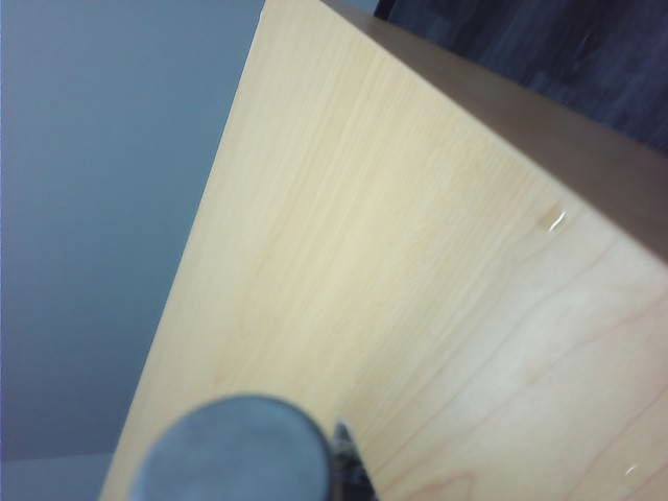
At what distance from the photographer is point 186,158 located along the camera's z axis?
5.193 feet

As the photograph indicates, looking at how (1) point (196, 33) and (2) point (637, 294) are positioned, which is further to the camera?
(1) point (196, 33)

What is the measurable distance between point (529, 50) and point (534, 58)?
1.24 inches

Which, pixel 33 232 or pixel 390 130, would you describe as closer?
pixel 390 130

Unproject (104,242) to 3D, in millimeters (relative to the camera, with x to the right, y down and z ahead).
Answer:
(-817, -22, 1658)

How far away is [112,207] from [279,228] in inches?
57.44

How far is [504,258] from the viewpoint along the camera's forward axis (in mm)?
164

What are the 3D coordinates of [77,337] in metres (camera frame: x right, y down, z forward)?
(-1.028, 0.348, 1.871)

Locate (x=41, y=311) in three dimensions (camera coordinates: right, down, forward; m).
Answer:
(-1.087, 0.228, 1.736)

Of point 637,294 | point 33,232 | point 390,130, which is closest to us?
point 637,294

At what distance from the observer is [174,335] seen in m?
0.515

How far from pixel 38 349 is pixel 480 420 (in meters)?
2.093

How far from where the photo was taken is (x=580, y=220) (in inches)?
5.62

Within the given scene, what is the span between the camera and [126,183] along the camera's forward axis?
5.107 feet

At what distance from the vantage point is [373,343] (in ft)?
0.720

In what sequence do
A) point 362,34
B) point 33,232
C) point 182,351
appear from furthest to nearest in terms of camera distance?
point 33,232 → point 182,351 → point 362,34

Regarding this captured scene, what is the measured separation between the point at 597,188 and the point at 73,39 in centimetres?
146.0

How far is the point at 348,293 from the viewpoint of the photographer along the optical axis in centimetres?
24.3

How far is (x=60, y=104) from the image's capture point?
4.418 ft

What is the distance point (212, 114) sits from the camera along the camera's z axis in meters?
1.526

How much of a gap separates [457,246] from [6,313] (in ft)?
6.418

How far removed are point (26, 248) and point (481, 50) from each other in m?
1.552

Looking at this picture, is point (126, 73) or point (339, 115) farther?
point (126, 73)
